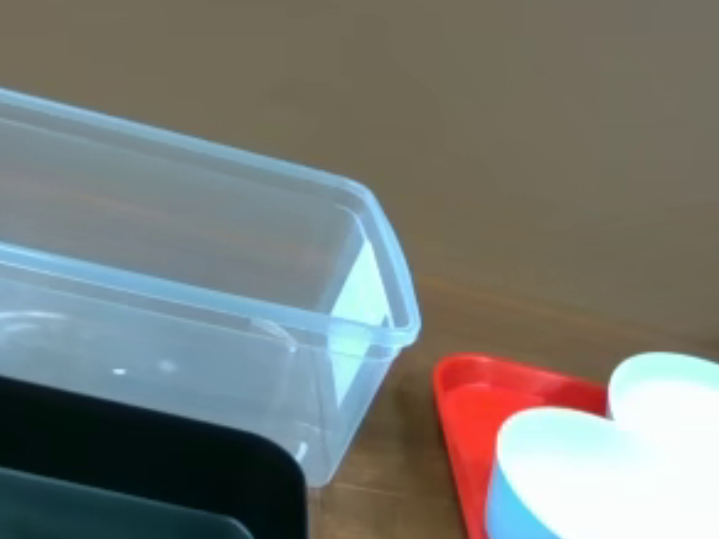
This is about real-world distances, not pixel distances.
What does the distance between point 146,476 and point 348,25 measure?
0.350m

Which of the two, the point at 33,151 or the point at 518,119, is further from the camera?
the point at 518,119

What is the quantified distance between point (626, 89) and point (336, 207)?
255 millimetres

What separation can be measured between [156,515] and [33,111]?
9.56 inches

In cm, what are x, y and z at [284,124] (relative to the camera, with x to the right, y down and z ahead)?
(-5.5, -10.4, 58.1)

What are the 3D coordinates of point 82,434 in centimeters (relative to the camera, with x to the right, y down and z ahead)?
(-11.4, 6.8, 31.7)

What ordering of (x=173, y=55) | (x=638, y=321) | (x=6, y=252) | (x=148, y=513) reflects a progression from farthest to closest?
(x=638, y=321), (x=173, y=55), (x=148, y=513), (x=6, y=252)

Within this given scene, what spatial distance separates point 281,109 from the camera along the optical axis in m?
0.576

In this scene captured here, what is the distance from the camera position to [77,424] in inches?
12.40

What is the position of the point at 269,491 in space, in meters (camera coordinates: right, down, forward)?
(-0.038, 0.093, 0.328)

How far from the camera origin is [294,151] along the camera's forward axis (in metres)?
0.592

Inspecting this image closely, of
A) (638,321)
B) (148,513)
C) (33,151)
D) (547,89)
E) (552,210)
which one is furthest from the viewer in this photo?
(638,321)

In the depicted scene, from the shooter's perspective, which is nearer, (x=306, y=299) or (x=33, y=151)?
(x=33, y=151)

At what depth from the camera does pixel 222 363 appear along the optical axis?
0.326 meters

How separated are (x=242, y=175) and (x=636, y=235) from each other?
0.348 m

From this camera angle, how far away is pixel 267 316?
1.031ft

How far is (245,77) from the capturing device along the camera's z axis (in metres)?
0.563

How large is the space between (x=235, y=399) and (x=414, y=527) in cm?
11.2

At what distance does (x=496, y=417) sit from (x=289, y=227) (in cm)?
16.9

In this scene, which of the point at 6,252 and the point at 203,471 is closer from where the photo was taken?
the point at 6,252

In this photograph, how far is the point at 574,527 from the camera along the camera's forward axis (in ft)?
1.314

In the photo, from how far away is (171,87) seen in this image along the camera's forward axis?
558 millimetres

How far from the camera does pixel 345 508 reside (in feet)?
1.225
